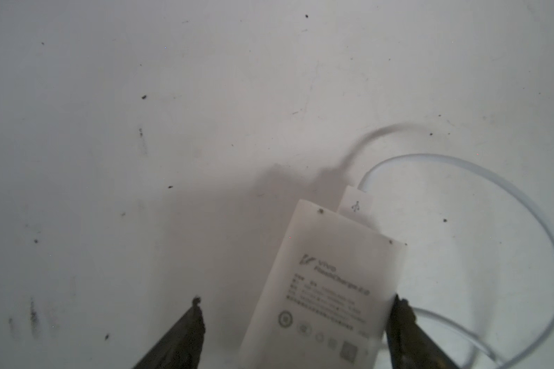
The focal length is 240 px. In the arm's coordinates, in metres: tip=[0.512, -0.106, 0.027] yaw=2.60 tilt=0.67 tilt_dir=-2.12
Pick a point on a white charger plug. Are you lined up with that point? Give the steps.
White charger plug: pixel (329, 286)
Going straight down, the gripper lands at: (290, 318)
Error right in the image ≈ 0.014 m
Error up in the image ≈ 0.013 m
Image right, in the arm's axes = (cos(yaw), sin(yaw)) = (cos(2.60), sin(2.60)) = (-0.857, 0.516)
Image up, in the arm's axes = (-sin(yaw), cos(yaw)) = (-0.516, -0.857)
Move = error right × image right + error up × image up = 0.014 × (-0.857, 0.516) + 0.013 × (-0.516, -0.857) = (-0.019, -0.004) m
New position = tip + move = (0.512, -0.106) + (-0.019, -0.004) = (0.493, -0.110) m
Length of the move = √((-0.019)² + (-0.004)²) = 0.019 m
Lined up (within 0.02 m)? 0.019 < 0.02, so yes
